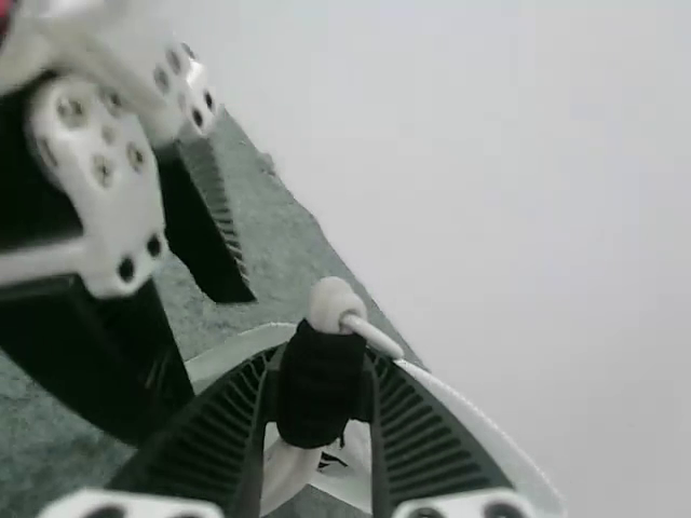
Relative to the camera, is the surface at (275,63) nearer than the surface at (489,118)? No
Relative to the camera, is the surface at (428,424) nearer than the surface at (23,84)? No
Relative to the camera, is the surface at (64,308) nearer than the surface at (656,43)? Yes
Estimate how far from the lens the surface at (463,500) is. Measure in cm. 7.8 cm
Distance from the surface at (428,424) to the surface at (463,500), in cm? 2.1 cm
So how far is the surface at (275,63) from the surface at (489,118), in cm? 28.4 cm
